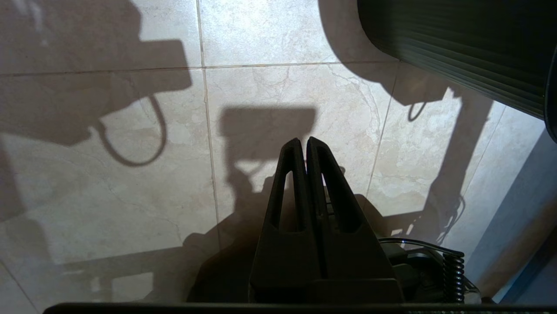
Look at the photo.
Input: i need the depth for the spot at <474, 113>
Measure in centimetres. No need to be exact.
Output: 54 centimetres.
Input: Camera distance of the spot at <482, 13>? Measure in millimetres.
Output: I'd estimate 215 millimetres.
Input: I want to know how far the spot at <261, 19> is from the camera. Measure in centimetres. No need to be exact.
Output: 34 centimetres from the camera.
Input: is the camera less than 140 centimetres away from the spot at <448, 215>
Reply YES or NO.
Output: YES.
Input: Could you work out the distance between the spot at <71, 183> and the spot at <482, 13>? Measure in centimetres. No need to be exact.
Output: Just about 49 centimetres.
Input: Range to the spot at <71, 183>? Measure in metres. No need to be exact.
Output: I'd estimate 0.38 metres.
